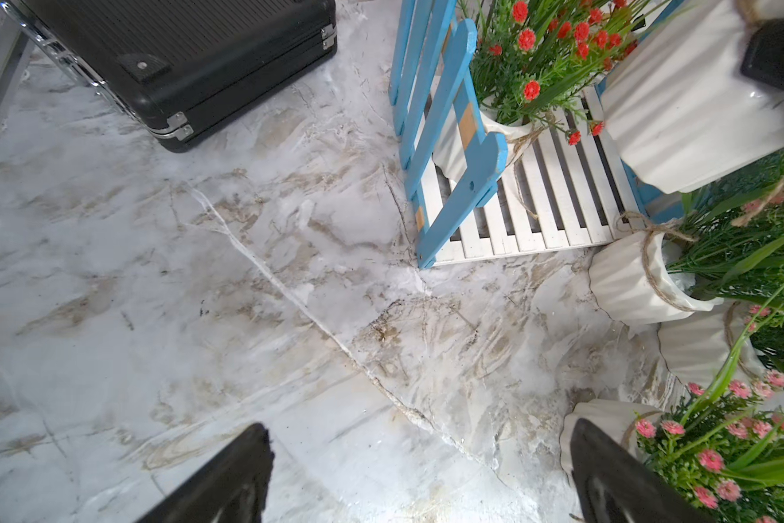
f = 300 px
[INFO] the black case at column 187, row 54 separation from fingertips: 31.4 centimetres
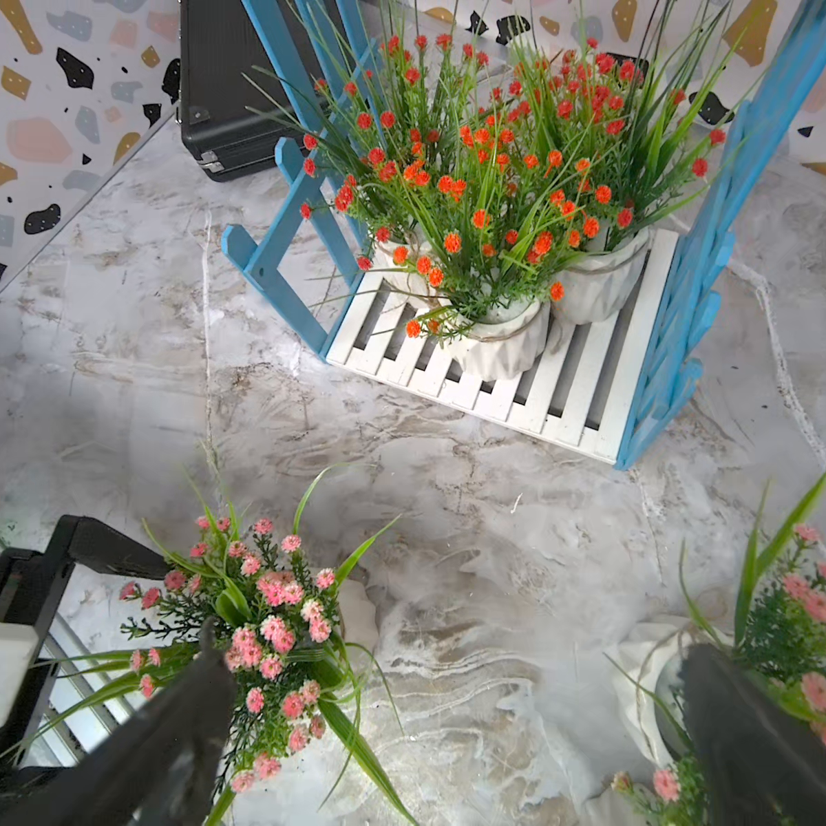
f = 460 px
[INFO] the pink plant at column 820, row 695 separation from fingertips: 14.5 centimetres
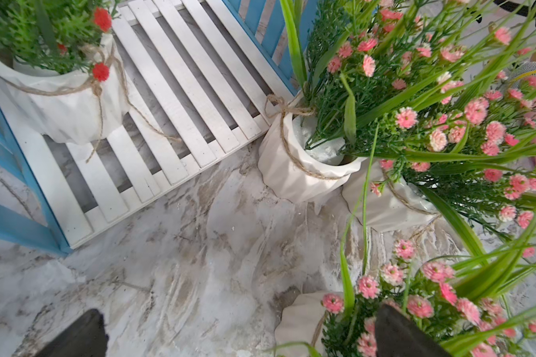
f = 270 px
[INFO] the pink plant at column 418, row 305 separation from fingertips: 9.1 centimetres
